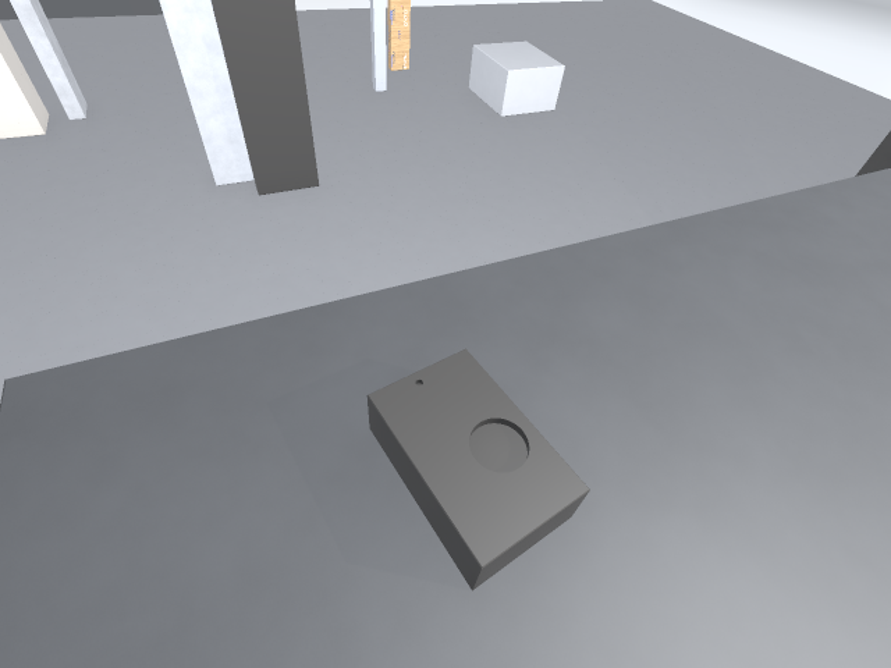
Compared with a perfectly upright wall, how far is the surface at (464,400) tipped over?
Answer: ~90 degrees.
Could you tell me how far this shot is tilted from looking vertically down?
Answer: ~43 degrees.
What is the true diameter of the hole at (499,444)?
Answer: ~3.0 cm.
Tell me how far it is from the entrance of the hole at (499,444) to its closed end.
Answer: ~0.5 cm.
